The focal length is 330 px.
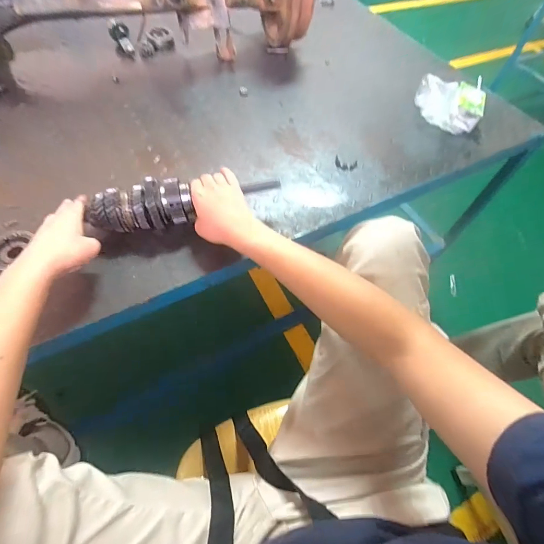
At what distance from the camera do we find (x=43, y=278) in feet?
1.20

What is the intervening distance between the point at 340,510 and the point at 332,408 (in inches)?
4.64

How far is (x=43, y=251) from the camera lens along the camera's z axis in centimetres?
38.5

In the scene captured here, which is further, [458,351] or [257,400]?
[257,400]

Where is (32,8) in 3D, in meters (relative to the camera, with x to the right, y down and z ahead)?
(-0.467, -0.514, 0.636)

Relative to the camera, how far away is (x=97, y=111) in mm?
691

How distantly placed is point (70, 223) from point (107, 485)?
328mm

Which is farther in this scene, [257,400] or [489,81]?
[489,81]

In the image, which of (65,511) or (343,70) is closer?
(65,511)

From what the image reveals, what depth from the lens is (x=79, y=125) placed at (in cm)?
67.0

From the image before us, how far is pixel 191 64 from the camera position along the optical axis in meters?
0.83

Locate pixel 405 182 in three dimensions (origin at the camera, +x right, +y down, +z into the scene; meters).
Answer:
(0.261, -0.174, 0.634)

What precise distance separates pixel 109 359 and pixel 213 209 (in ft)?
1.84

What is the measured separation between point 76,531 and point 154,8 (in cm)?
89.1

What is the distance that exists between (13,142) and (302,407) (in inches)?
28.96

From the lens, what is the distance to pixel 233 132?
685mm

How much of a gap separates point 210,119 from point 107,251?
14.69 inches

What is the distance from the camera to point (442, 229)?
1058mm

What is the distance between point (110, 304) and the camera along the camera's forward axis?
46.3 centimetres

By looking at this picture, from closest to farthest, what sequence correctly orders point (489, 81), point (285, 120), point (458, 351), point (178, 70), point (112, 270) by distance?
point (458, 351) < point (112, 270) < point (285, 120) < point (178, 70) < point (489, 81)

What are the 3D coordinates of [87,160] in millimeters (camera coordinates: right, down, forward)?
(-351, -213, 621)

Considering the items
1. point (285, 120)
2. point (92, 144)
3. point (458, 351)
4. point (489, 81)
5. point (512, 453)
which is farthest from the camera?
point (489, 81)

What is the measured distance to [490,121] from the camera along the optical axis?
29.28 inches
